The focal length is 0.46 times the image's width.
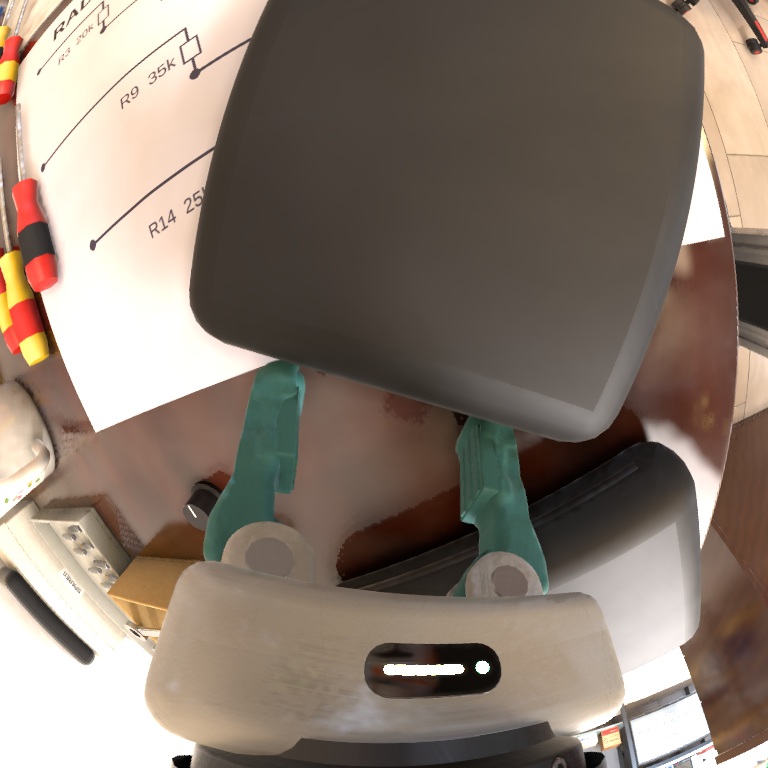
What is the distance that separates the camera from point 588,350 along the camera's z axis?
0.273 ft

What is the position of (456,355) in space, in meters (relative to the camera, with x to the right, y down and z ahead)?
(0.018, -0.007, 0.089)

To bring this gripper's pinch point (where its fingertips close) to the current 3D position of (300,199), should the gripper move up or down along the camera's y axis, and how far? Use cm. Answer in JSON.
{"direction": "up", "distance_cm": 5.6}

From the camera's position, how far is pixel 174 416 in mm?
160

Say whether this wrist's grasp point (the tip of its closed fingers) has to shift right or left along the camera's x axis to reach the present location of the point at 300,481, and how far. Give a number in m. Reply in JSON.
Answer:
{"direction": "left", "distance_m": 0.041}

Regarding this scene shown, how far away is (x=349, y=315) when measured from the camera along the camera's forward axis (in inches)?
3.49

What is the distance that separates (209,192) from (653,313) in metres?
0.130

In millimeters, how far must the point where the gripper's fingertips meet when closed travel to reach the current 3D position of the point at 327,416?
35

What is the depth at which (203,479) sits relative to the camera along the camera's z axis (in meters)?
0.173

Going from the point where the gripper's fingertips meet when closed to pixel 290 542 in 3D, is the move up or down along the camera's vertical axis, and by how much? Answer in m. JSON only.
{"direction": "down", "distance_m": 0.021}

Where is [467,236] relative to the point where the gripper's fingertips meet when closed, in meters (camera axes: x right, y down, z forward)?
(0.019, -0.044, -0.045)

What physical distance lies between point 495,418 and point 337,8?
128mm

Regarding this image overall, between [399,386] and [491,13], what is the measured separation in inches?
4.33

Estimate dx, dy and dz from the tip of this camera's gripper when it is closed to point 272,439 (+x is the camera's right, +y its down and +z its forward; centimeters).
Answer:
(-2.8, 0.5, -3.8)

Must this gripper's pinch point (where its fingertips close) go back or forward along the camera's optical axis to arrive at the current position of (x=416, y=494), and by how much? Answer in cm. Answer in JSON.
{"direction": "forward", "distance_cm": 3.3}

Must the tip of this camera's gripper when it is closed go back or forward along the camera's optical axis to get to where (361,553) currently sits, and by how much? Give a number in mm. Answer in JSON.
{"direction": "forward", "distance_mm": 53}

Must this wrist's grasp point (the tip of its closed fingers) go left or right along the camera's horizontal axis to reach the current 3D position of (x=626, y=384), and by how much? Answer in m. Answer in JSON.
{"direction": "right", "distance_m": 0.070}

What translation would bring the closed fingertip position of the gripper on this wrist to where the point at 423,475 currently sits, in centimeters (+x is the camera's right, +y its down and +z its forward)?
(1.7, 3.1, 2.9)

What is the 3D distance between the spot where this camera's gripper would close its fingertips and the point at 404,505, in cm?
6.1

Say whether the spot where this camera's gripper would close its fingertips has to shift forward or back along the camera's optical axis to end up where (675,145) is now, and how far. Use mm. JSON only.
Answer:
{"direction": "back", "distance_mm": 65}
